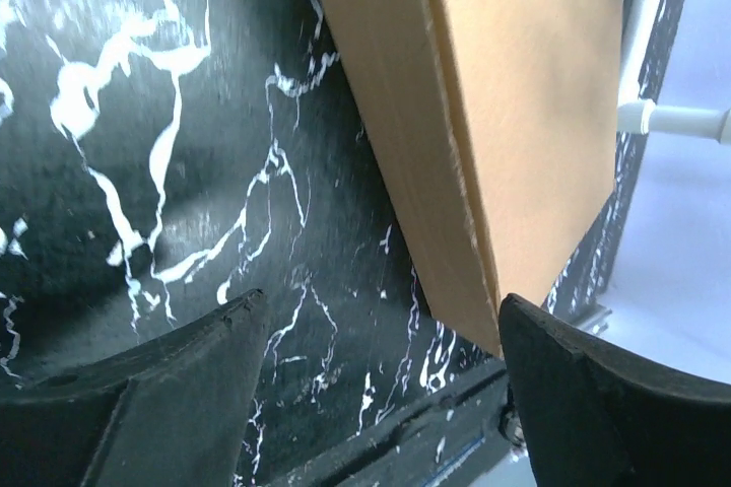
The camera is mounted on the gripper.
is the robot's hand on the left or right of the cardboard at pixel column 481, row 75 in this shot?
left
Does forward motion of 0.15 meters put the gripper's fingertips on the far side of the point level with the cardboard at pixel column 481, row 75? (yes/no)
yes
